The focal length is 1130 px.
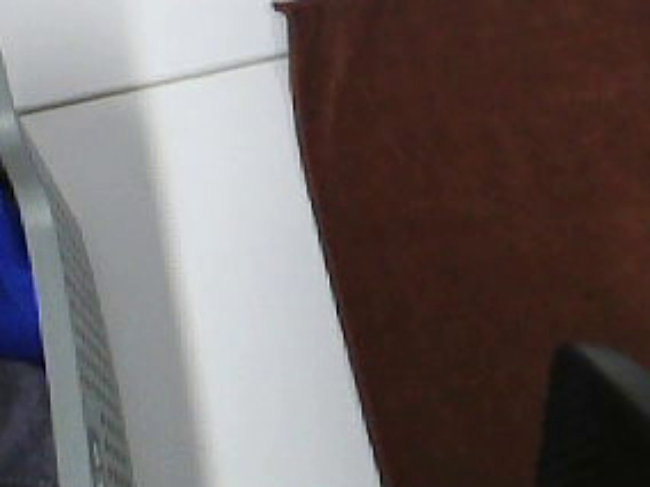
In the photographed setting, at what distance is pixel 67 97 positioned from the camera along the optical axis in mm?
560

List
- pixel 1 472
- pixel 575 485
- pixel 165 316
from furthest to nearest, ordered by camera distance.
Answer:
pixel 165 316 → pixel 1 472 → pixel 575 485

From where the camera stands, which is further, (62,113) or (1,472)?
(62,113)

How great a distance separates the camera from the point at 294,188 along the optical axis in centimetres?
54.3

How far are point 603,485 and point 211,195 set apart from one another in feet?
1.457

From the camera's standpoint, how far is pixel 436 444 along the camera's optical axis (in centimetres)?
50.5

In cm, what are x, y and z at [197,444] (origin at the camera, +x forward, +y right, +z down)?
(50.9, -5.7, 8.9)

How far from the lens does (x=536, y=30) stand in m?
0.563

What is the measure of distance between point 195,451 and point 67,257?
13.7 centimetres

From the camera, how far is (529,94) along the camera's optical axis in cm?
55.3

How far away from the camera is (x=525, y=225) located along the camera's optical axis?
1.749ft

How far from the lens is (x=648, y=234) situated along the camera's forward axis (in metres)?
0.529

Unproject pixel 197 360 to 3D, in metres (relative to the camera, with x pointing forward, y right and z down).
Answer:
(0.520, -0.058, 0.053)

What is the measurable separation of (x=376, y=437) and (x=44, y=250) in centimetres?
19.7

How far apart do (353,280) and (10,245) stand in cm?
15.7

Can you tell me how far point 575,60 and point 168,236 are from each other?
0.216 m

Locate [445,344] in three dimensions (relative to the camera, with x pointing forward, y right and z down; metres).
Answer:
(0.518, 0.053, 0.044)

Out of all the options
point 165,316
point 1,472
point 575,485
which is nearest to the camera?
point 575,485

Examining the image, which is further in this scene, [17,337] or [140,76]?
[140,76]

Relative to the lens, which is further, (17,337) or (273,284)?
(273,284)

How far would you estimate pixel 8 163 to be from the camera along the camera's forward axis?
35.3cm

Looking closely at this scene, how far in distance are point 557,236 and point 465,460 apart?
4.34 inches

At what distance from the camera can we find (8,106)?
0.350m
